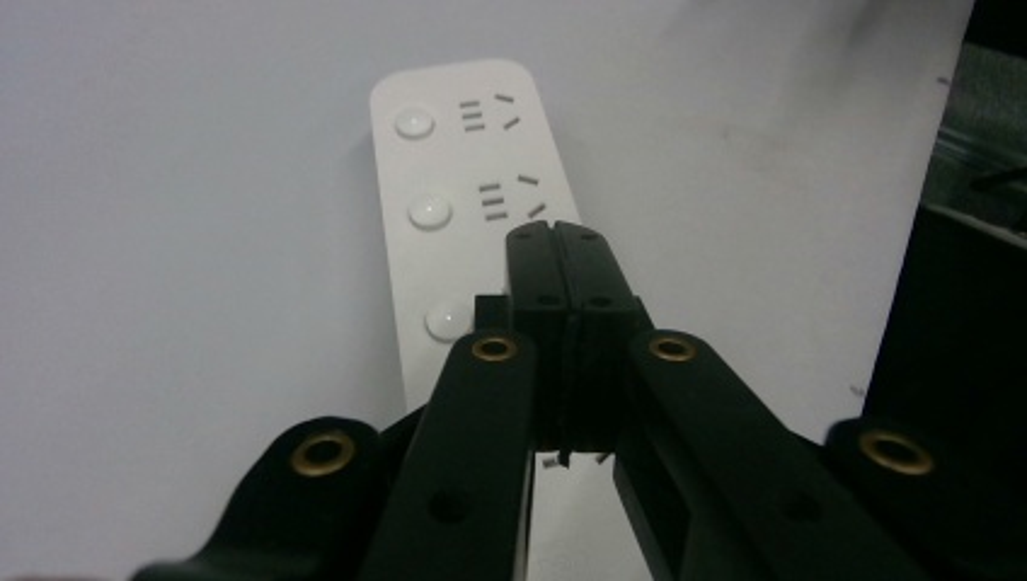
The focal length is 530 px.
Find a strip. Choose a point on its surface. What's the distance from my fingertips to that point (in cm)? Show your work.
Where the fingertips would meet: pixel (560, 300), depth ≈ 11.2 cm
Strip: pixel (442, 156), depth ≈ 19.7 cm
Ahead = object depth - fingertip depth = 19.7 - 11.2 = 8.5 cm
Right of the fingertips ≈ -3.7 cm
Down from the fingertips ≈ -5.2 cm
Total distance = √(ahead² + right² + down²) = √(8.5² + (-3.7)² + (-5.2)²) = 10.6 cm
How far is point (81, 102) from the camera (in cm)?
25.7
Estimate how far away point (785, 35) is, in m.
0.28
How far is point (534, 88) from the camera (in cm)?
21.4
